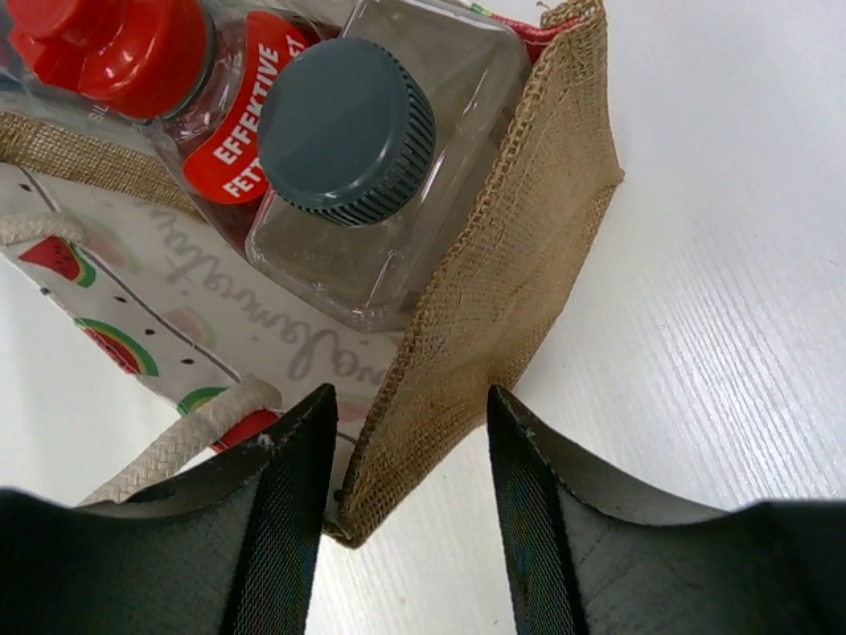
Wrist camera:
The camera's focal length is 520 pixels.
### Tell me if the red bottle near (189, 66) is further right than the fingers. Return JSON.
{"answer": false}

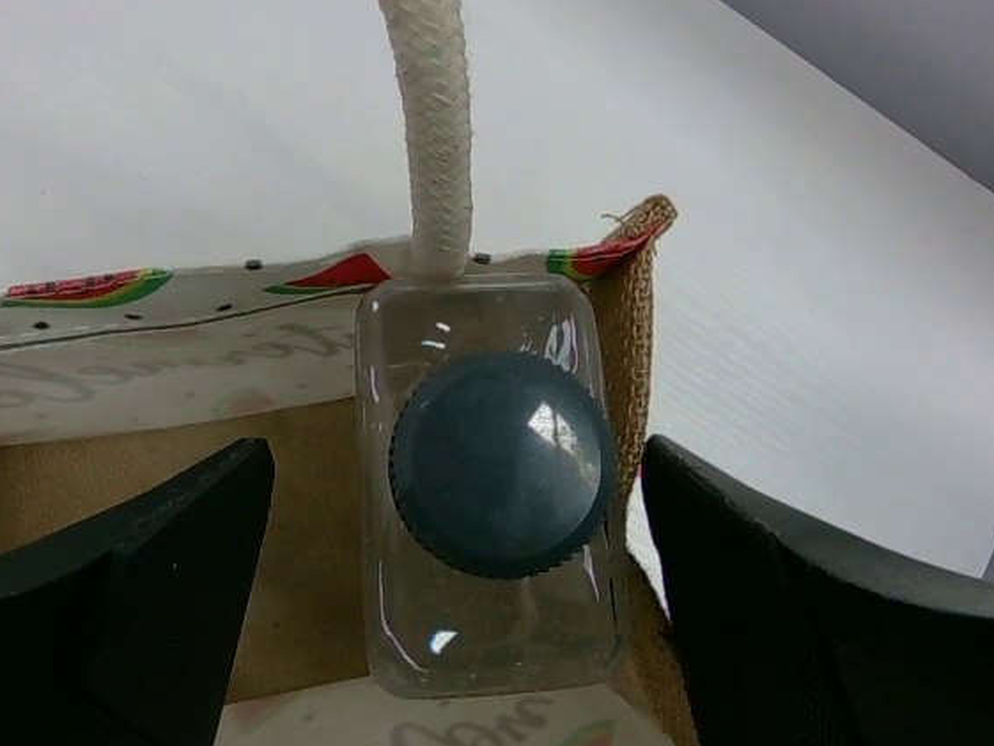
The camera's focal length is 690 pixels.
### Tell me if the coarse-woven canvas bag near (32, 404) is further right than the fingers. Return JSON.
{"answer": false}

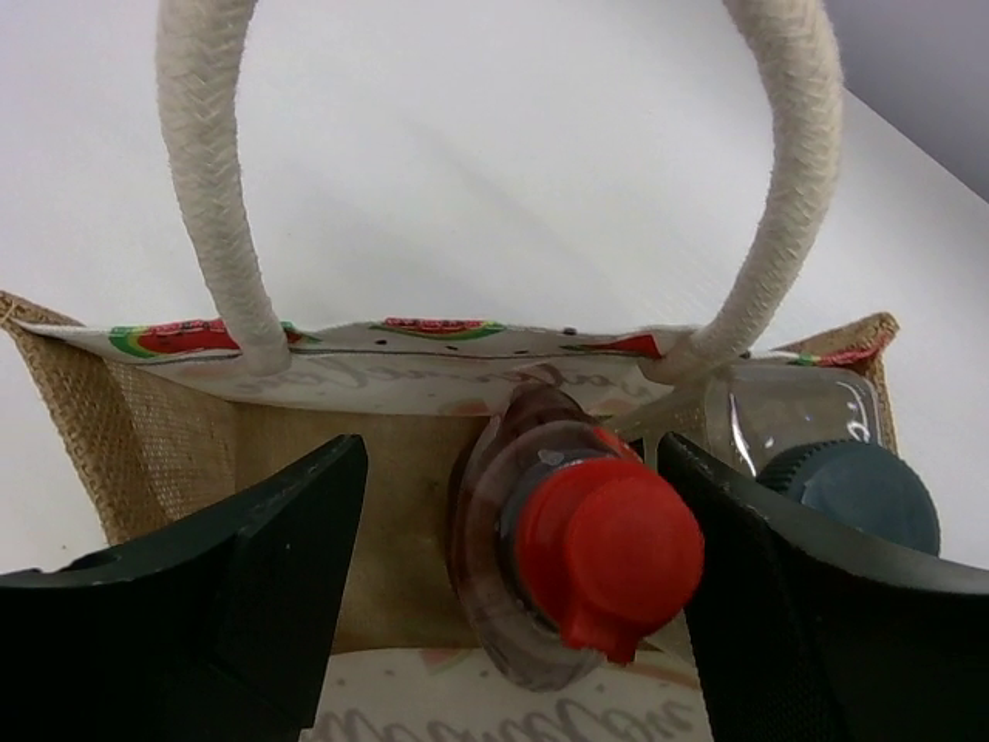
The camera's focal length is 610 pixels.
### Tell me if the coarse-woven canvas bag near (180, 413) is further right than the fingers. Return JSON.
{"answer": false}

